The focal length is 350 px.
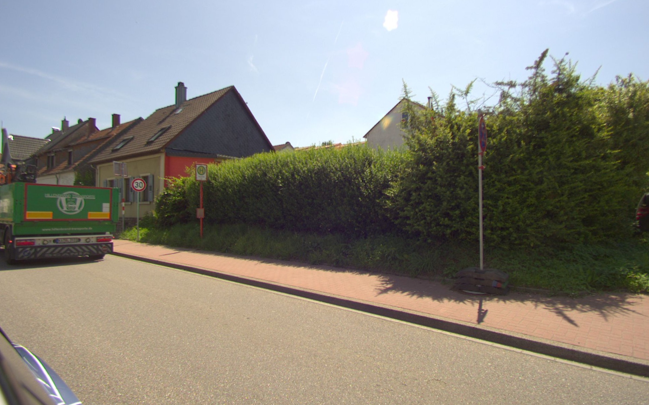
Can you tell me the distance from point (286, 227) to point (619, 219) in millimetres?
8270

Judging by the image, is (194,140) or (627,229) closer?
(627,229)

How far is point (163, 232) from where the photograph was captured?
591 inches

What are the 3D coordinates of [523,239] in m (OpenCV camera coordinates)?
(3.83, 0.69, 6.76)

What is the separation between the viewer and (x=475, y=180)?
6.79 metres

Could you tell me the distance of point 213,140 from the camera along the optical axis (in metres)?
22.2

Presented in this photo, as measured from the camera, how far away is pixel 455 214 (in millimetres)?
7242

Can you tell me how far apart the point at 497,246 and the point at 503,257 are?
1.05 feet

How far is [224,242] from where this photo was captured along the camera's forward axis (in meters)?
11.3

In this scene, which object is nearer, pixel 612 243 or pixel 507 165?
pixel 507 165

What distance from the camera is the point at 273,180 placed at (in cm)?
1085

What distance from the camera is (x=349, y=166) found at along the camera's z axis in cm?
918

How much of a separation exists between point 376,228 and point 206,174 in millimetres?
7184

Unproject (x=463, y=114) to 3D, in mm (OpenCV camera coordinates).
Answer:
(2768, -1716, 6991)

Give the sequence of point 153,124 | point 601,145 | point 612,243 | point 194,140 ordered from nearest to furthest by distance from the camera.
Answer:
point 601,145 → point 612,243 → point 194,140 → point 153,124

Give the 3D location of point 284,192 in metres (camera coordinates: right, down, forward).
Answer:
(-1.26, -0.31, 10.82)

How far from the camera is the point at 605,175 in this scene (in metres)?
6.82

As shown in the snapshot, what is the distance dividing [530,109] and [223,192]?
9.70 metres

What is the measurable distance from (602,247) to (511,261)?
1940 mm

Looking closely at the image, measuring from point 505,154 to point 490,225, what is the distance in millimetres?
1498

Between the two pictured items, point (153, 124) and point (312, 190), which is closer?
point (312, 190)

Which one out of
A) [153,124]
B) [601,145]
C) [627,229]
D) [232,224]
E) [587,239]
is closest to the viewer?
[587,239]

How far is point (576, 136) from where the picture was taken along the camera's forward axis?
6.75 meters
